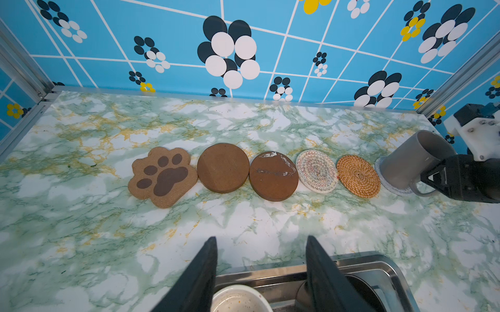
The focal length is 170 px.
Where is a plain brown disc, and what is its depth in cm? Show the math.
Pixel: (223, 168)
Opposite edges: (197, 165), (248, 171)
Span in the image = sqrt((248 - 197)^2 + (171 - 165)^2) = 51 px
Physical span: about 10.7 cm
Distance = focal length * physical span / span in the image = 170 * 10.7 / 51 = 35.7 cm
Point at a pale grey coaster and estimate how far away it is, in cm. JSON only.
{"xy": [400, 192], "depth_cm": 41.4}
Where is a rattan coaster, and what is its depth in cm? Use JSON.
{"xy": [358, 177], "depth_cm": 42.0}
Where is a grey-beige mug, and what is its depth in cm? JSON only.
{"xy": [414, 163], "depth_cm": 36.1}
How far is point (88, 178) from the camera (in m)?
0.322
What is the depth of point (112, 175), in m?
0.332
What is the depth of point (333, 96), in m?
0.594
